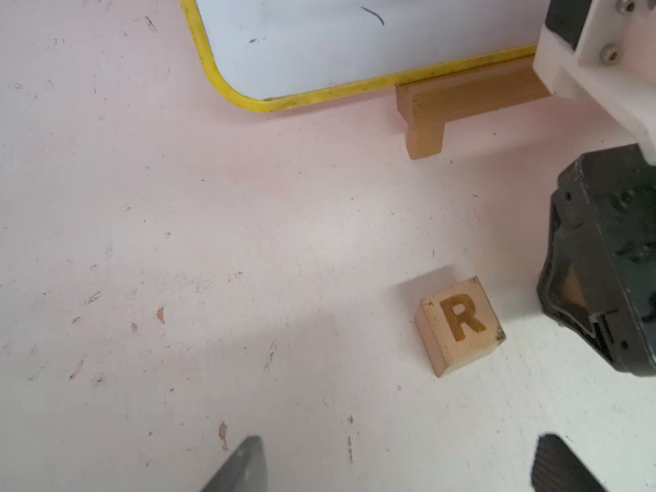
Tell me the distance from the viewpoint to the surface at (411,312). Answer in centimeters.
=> roughly 21.8 cm
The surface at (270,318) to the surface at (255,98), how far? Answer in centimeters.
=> roughly 9.8 cm
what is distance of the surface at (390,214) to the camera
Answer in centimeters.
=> roughly 24.0 cm
